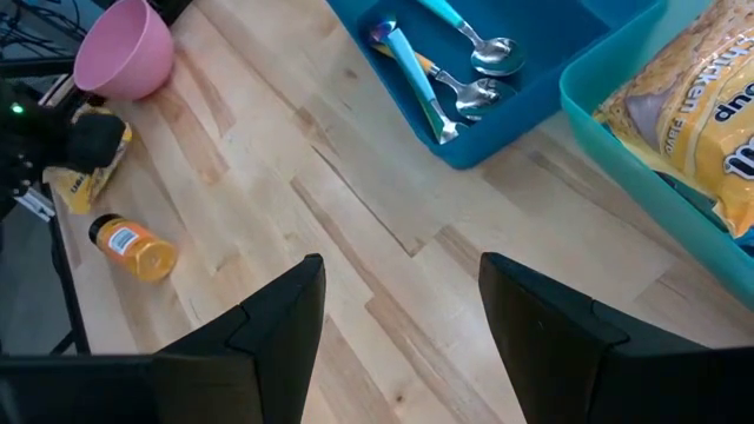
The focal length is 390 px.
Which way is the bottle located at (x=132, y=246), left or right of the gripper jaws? left
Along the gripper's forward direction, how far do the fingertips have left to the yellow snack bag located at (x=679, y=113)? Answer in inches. 4.2 in
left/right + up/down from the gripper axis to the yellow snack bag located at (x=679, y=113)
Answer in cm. 14.7 cm right, 3.3 cm up
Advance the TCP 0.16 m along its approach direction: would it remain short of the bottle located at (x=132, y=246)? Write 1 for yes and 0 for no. 1
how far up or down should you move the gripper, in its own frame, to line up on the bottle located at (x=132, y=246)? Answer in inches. 4.9 in down
